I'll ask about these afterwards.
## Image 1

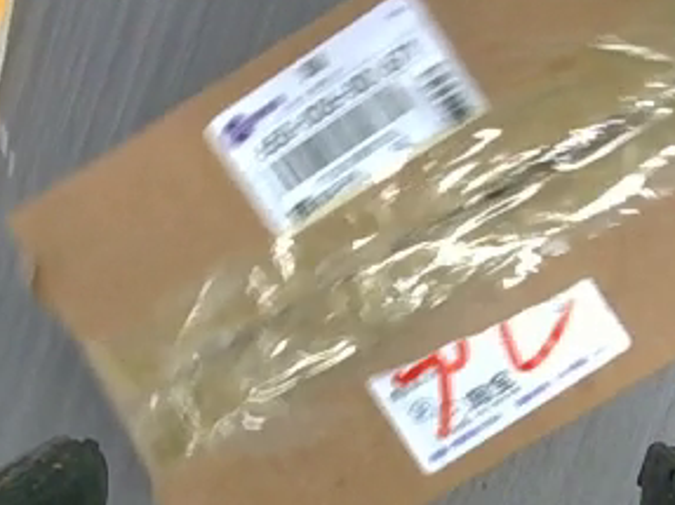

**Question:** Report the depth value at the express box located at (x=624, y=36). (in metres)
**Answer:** about 0.28 m

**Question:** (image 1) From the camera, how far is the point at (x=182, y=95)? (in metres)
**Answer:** about 0.40 m

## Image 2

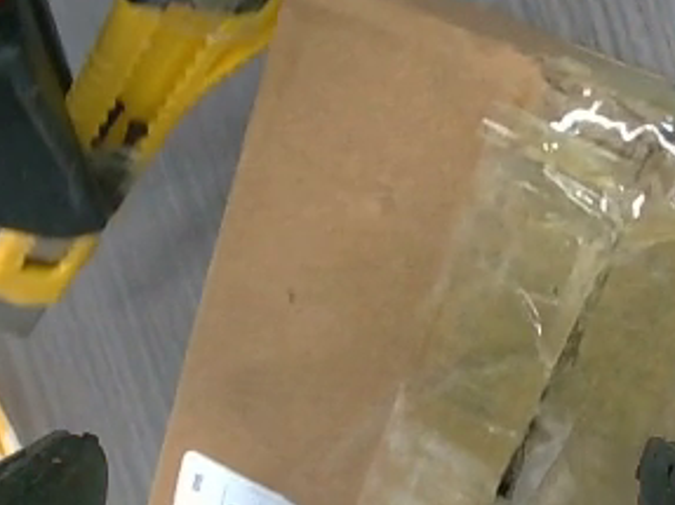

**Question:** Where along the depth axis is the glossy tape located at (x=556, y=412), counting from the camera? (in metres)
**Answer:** about 0.15 m

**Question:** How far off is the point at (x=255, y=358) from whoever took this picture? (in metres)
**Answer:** about 0.19 m

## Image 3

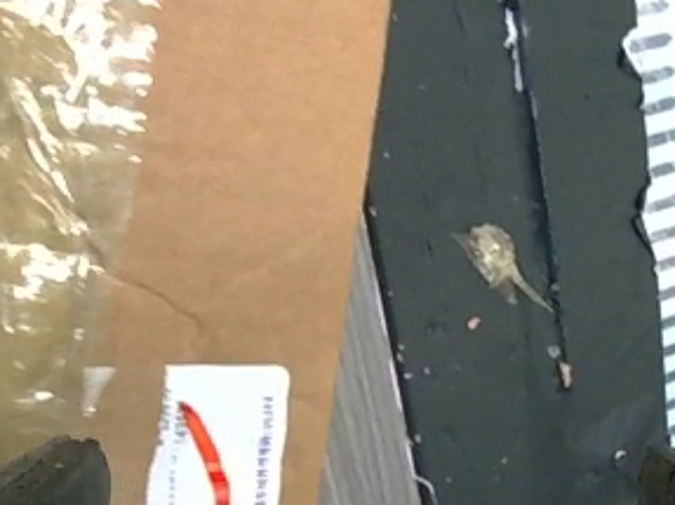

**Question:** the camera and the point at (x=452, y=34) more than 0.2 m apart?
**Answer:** yep

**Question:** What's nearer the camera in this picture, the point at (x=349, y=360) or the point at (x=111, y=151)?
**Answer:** the point at (x=111, y=151)

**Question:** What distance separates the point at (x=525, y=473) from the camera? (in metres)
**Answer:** about 0.32 m

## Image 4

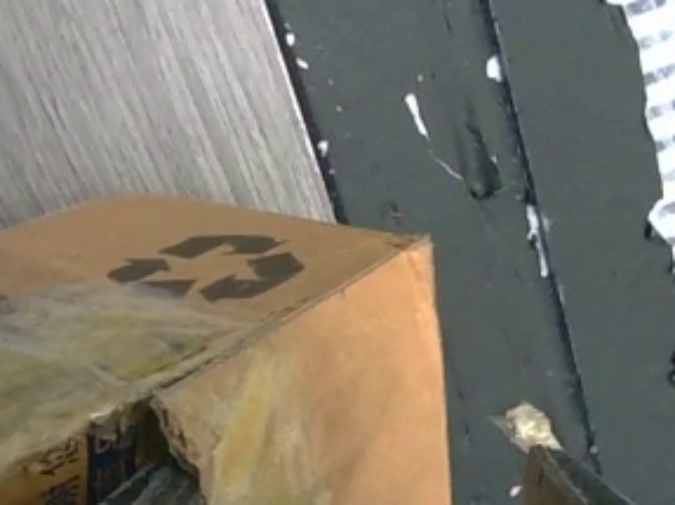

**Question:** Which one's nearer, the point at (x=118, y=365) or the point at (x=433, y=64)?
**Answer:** the point at (x=118, y=365)

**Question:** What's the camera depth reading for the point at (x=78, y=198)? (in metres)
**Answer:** about 0.26 m

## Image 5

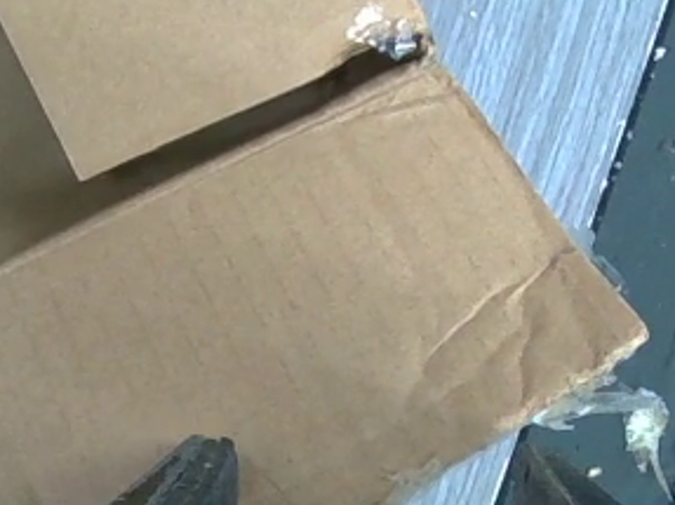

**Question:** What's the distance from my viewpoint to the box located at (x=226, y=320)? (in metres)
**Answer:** about 0.17 m

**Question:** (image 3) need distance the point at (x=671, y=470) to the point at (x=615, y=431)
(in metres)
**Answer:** about 0.21 m

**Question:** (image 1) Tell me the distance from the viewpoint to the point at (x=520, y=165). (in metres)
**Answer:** about 0.28 m

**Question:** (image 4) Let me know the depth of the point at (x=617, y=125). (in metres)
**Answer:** about 0.29 m

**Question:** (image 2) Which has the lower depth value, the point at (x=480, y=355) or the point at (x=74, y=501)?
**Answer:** the point at (x=74, y=501)

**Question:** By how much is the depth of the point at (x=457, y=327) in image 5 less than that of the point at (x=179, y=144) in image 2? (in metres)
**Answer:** 0.14 m

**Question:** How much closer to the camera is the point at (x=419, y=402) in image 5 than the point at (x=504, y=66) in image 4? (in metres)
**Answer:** 0.11 m

